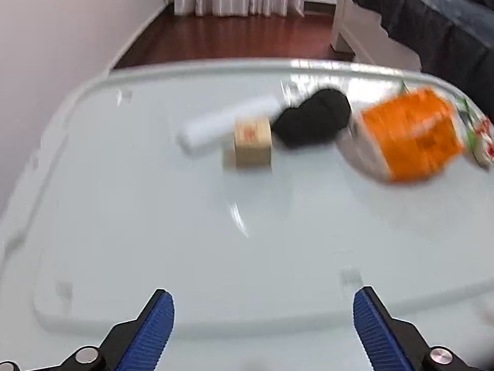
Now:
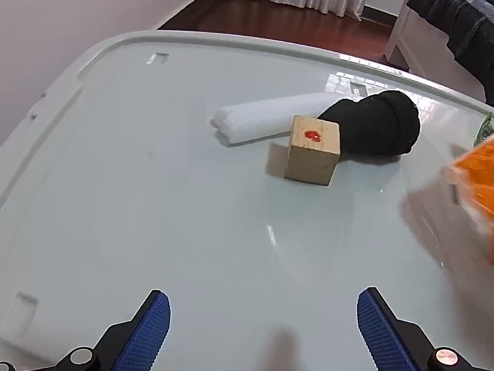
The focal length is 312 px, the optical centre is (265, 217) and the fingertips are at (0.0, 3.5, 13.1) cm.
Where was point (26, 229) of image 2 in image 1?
[52, 244]
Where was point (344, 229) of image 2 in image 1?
[289, 198]
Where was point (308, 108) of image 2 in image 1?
[249, 113]
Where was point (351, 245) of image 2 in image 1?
[296, 209]
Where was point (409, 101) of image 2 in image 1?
[337, 91]
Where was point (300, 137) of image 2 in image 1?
[240, 137]
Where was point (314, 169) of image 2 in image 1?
[257, 159]
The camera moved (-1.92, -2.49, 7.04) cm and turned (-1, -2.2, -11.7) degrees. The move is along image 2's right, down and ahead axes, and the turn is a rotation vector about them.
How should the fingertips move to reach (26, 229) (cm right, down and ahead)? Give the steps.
Same point in image 1: (52, 244)
Lens distortion: too large to triangulate
Depth ≈ 16.4 cm
Right of the camera ≈ -16.1 cm
Down from the camera ≈ 0.8 cm
Offset = (right, down, depth) − fingertips = (-16.1, 0.8, 16.4) − (0.0, 3.5, 13.1) = (-16.1, -2.7, 3.3) cm
Is that point where the fingertips would close? no
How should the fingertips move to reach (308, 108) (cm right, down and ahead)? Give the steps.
Same point in image 1: (249, 113)
Lens distortion: too large to triangulate
Depth ≈ 25.5 cm
Right of the camera ≈ 3.7 cm
Down from the camera ≈ -9.4 cm
Offset = (right, down, depth) − fingertips = (3.7, -9.4, 25.5) − (0.0, 3.5, 13.1) = (3.7, -12.9, 12.4) cm
Is that point where the fingertips would close? no
